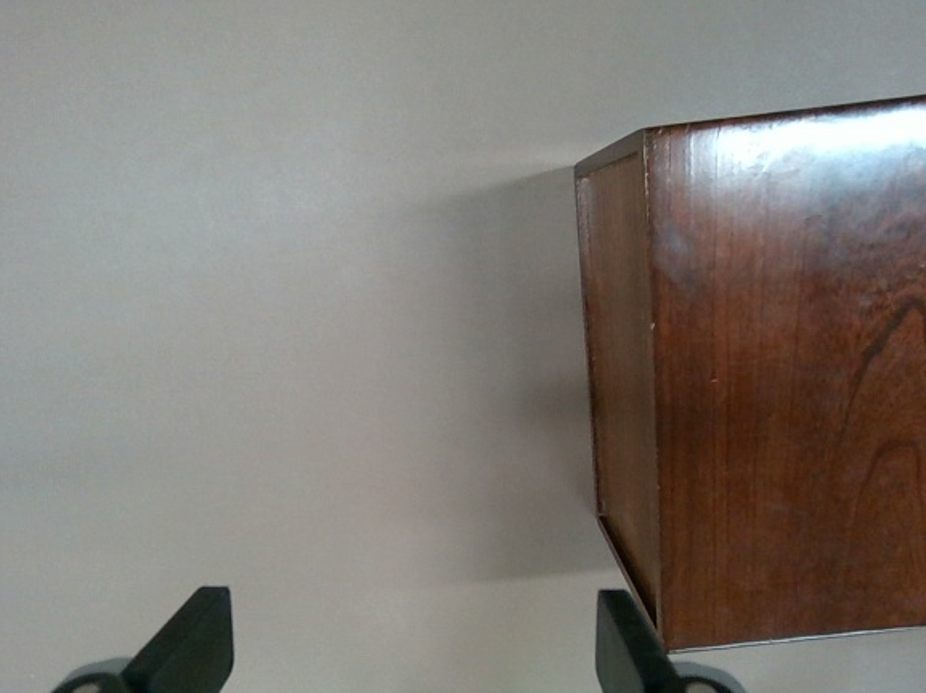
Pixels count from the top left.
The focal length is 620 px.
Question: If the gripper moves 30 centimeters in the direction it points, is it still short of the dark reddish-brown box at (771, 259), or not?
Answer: No

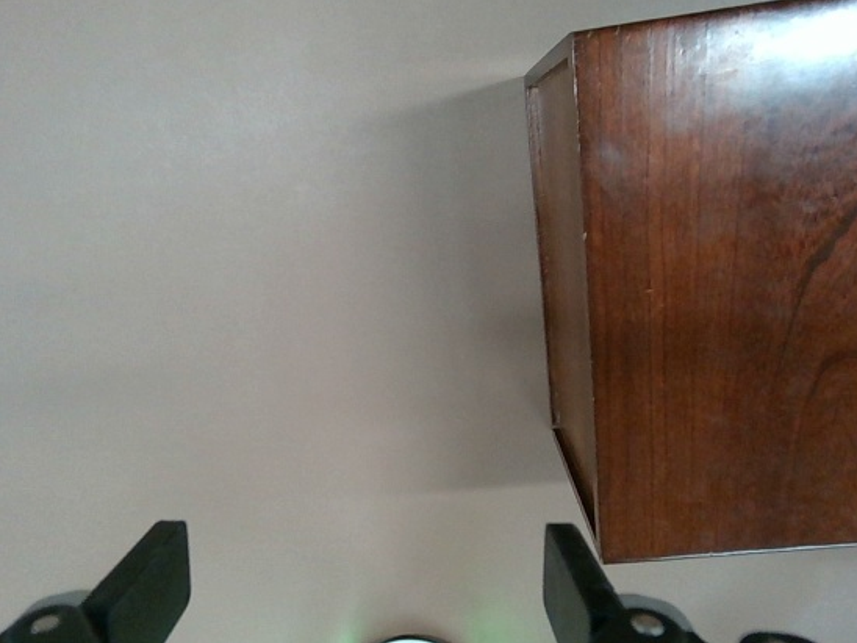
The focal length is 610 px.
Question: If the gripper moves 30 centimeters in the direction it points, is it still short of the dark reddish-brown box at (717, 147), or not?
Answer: No

